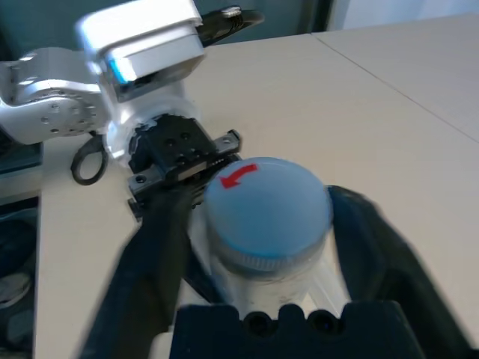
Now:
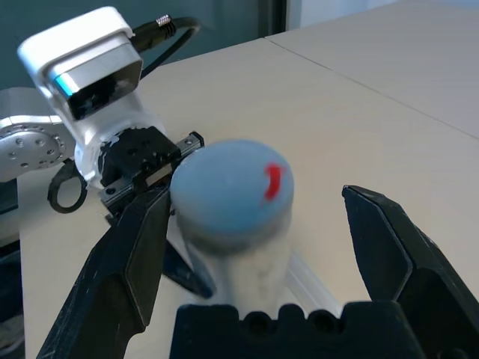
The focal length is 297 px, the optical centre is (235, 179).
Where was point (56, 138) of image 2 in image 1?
[90, 108]
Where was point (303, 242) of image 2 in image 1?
[326, 258]
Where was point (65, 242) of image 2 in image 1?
[79, 215]
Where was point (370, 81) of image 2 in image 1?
[415, 97]
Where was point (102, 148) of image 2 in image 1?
[137, 129]
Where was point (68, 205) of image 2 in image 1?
[88, 177]
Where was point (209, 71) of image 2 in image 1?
[247, 60]
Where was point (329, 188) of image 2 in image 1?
hidden
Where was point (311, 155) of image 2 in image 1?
[344, 166]
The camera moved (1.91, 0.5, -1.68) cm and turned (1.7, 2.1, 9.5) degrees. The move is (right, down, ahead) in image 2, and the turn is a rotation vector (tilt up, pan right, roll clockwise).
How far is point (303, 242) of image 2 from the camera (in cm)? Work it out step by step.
In image 1: (326, 258)
Lens distortion: small
With the camera's turn undone = (326, 258) rotated by (-1.7, -2.1, -9.5) degrees = (327, 251)
Parallax in x = 327 - 303 = 24 px
Pixels from centre = 327 - 235 = 92 px
Depth = (focal length * move right - pixels from centre * move ahead) / parallax = (297 * 1.91 - 92 * (-1.68)) / 24 = (567.27 - (-154.56)) / 24 = 721.83 / 24 = 30.1 cm
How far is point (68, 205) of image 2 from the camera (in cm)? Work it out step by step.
In image 1: (88, 177)
Lens distortion: small
With the camera's turn undone = (88, 177) rotated by (-1.7, -2.1, -9.5) degrees = (76, 212)
Parallax in x = 76 - 68 = 8 px, too small to triangulate
Depth by eye ~ 36.6 cm
